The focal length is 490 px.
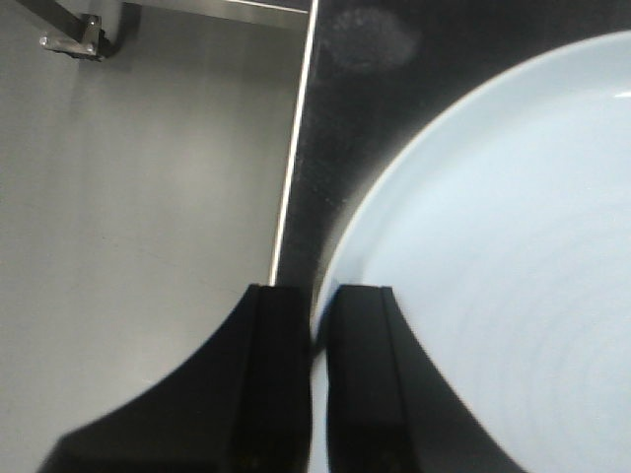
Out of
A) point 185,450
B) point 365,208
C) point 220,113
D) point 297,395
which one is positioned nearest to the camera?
point 185,450

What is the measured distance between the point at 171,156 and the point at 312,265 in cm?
82.5

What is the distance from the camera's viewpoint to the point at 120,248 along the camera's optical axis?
91.8 cm

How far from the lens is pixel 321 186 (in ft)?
0.486

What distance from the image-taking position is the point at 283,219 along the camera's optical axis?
14.7 centimetres

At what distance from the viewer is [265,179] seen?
3.010 ft

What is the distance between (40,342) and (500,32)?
3.241 ft

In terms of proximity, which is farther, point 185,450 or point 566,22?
point 566,22

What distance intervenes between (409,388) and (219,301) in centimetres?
86.3

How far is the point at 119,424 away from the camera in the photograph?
0.218 feet

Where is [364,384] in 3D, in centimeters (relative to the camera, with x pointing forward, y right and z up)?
(8.5, 1.0, -2.9)

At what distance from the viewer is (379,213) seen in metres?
0.140

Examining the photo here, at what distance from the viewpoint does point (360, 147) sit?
0.148 m

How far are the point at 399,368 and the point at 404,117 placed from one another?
3.25 inches

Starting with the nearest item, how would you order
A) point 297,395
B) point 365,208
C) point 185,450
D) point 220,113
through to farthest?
point 185,450 → point 297,395 → point 365,208 → point 220,113

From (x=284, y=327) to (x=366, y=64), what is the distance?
82 millimetres

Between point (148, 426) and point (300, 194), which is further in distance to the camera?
point (300, 194)

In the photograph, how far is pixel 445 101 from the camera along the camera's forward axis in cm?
14.7

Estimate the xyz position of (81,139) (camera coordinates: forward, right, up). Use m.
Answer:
(0.919, -0.418, 0.146)

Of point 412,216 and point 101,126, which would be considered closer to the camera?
point 412,216

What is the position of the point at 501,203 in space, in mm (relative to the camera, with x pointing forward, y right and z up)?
(144, 57, 4)

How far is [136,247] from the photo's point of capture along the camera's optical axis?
0.918 m

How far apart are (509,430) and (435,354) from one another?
0.029 metres
